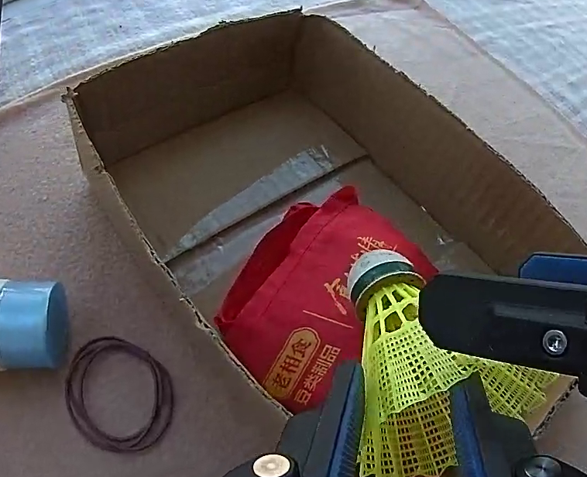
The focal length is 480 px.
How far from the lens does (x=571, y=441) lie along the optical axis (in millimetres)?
210

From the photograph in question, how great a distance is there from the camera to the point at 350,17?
0.41 m

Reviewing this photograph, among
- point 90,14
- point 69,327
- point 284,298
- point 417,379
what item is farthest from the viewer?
point 90,14

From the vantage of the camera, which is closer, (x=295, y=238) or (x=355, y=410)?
(x=355, y=410)

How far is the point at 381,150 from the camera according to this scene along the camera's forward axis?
0.29 m

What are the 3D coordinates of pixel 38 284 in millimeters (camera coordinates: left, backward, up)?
(123, -203, -20)

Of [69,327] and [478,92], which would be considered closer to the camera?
[69,327]

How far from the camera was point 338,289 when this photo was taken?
18.9 centimetres

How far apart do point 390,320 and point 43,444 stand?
0.17m

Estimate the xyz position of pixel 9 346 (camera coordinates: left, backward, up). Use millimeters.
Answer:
(130, -183, -45)

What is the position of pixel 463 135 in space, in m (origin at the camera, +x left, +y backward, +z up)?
(-0.092, -0.245, 0.057)

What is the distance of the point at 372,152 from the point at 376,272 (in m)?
0.15

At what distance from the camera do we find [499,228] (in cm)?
24.8

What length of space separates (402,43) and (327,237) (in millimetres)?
275

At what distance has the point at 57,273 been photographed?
23.3 centimetres

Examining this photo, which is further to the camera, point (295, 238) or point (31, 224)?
point (31, 224)

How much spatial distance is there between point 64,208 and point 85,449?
0.439 feet

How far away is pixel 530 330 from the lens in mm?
83

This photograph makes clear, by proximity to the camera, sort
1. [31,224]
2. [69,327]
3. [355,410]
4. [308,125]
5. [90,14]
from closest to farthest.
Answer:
[355,410] < [69,327] < [31,224] < [308,125] < [90,14]

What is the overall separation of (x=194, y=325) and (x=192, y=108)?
0.542ft

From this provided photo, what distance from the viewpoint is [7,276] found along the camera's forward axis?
0.23m

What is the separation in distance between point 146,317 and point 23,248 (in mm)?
87

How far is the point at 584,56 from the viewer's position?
0.49 m
